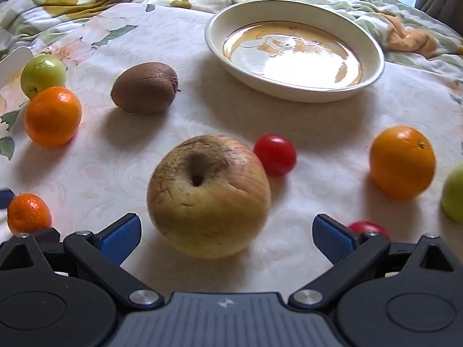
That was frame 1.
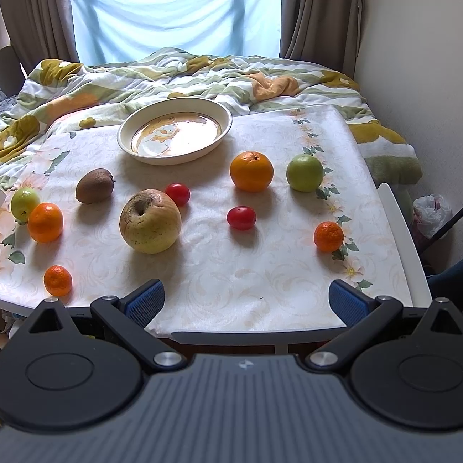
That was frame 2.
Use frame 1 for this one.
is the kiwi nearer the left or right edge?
Left.

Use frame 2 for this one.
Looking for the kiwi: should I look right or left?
Left.

